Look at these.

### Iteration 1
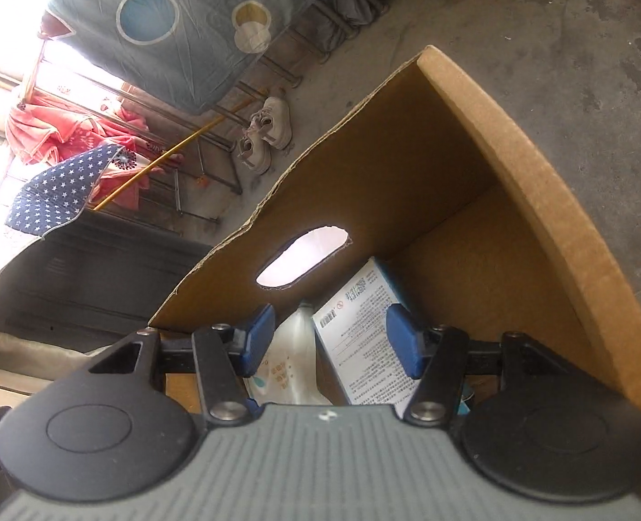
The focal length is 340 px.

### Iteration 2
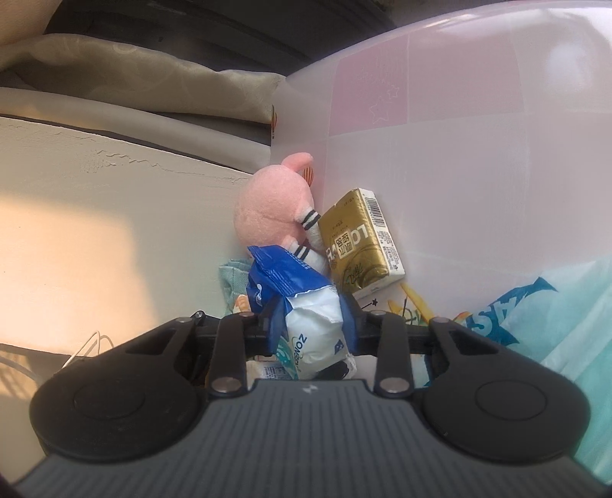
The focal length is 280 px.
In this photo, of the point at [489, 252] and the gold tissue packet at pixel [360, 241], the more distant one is the gold tissue packet at pixel [360, 241].
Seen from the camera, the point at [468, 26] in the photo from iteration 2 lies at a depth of 17.0 cm.
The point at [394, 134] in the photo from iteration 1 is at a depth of 14.5 cm.
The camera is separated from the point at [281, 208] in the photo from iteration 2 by 28.2 cm.
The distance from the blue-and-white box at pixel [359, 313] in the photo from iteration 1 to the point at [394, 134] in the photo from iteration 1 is 12.2 cm.
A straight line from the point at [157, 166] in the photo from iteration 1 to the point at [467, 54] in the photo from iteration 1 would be 130.2 cm long.
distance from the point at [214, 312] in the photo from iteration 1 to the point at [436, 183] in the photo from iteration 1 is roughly 18.9 cm
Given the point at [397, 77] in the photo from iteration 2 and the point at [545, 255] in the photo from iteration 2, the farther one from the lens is the point at [397, 77] in the photo from iteration 2.
